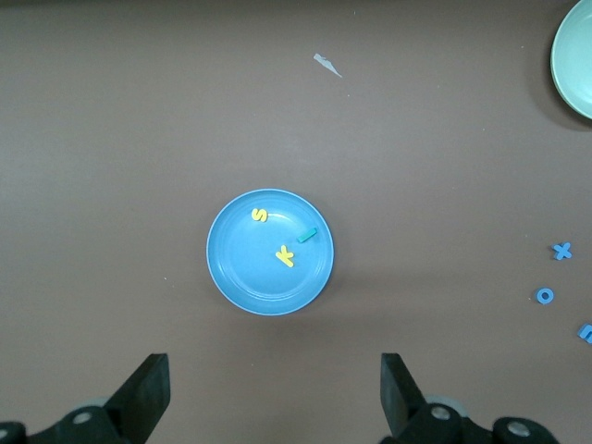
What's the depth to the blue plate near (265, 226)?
about 57.0 centimeters
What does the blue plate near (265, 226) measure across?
about 19.8 centimeters
